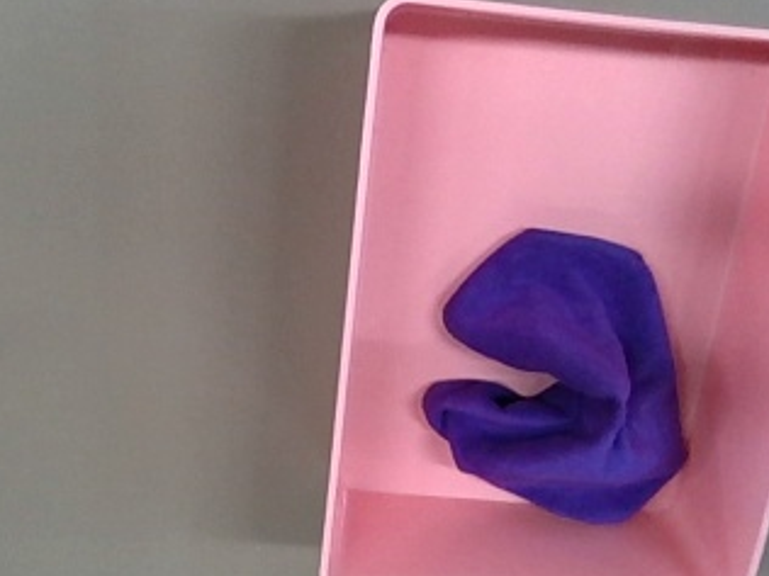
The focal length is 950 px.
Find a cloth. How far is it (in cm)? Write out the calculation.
Pixel: (556, 305)
Opposite edges: (537, 505), (596, 239)
Size in pixels = sqrt((596 - 537)^2 + (505 - 239)^2) = 272 px
Actual size ≈ 16.8 cm
Distance from the camera = focal length * actual size / size in pixels = 950 * 16.8 / 272 = 58.7 cm
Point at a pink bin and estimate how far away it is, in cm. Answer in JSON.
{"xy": [711, 149], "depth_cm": 53.7}
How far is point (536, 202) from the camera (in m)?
0.547
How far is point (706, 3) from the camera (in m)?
0.510
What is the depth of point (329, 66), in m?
0.522
